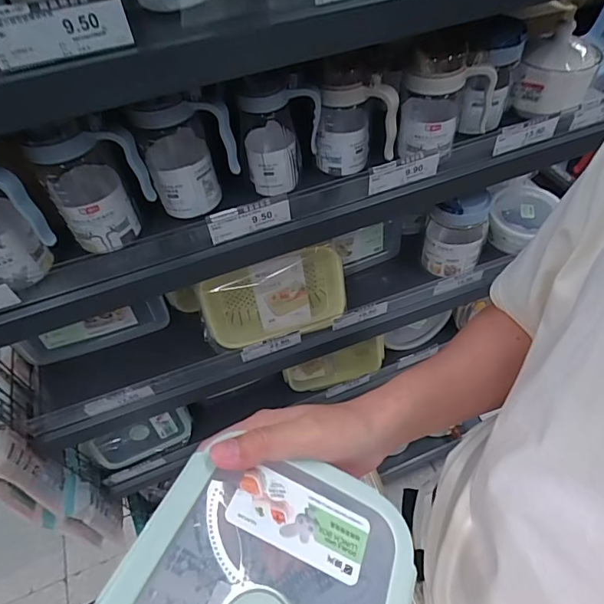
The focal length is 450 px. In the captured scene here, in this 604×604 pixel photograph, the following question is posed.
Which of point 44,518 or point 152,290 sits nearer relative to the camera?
point 152,290

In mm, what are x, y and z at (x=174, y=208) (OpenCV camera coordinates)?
(-158, -116, 564)

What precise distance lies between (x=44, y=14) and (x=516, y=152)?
22.03 inches

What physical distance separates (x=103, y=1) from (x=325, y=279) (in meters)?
0.445

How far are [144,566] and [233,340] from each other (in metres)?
0.515

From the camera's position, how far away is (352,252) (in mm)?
809

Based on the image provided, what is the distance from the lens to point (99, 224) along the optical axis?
1.705 ft

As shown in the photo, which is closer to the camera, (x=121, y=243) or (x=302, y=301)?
(x=121, y=243)

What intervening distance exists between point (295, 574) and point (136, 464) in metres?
0.742

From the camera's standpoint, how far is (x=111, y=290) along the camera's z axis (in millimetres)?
529

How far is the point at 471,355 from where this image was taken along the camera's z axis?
0.393 meters

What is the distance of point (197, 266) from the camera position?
54.4 centimetres

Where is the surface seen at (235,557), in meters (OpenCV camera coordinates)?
(-0.036, 0.138, 0.240)

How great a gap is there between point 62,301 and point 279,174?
299 mm

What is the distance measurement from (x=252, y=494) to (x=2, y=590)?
1.657 meters

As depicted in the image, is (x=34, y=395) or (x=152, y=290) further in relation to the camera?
(x=34, y=395)

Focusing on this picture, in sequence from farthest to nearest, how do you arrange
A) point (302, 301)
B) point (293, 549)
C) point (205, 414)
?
point (205, 414) > point (302, 301) > point (293, 549)

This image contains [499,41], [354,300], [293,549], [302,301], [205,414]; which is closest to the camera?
[293,549]

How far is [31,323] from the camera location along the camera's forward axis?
530 millimetres

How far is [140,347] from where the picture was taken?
82.0 centimetres

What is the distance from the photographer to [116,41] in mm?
365

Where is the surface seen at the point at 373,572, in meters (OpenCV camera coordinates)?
(0.042, 0.157, 0.257)

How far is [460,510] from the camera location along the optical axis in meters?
0.382
